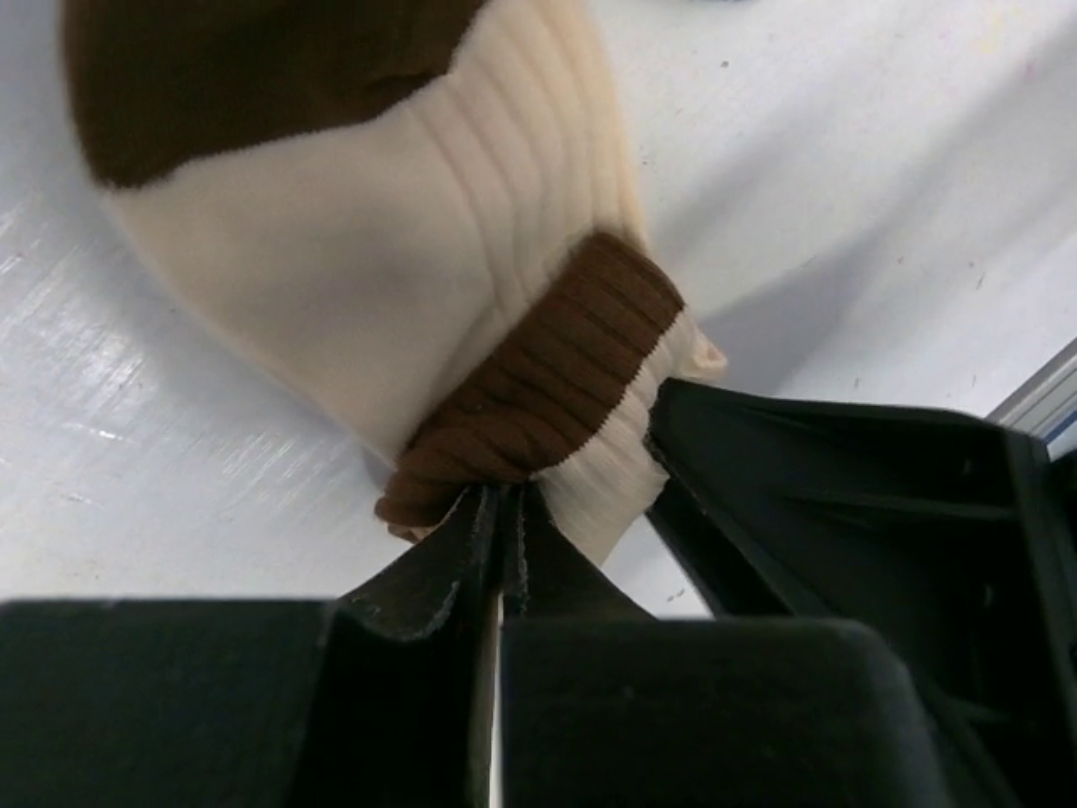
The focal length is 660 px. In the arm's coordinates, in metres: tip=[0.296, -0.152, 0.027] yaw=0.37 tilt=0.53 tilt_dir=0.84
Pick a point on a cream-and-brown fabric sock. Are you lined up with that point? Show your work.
Cream-and-brown fabric sock: at (382, 192)
Spot straight below the gripper: (474, 434)
Error right in the picture ≈ -0.016 m
Error up in the picture ≈ 0.065 m
Picture right, in the arm's axes = (cos(yaw), sin(yaw)) = (cos(0.37), sin(0.37)) = (0.932, 0.362)
Picture up, in the arm's axes = (-sin(yaw), cos(yaw)) = (-0.362, 0.932)
Move = error right × picture right + error up × picture up = -0.016 × (0.932, 0.362) + 0.065 × (-0.362, 0.932) = (-0.038, 0.055) m
Goal = tip + move = (0.296, -0.152) + (-0.038, 0.055) = (0.258, -0.097) m
Distance to move = √((-0.038)² + 0.055²) = 0.067 m
Lined up (within 0.02 m)? 0.067 ≥ 0.02, so no
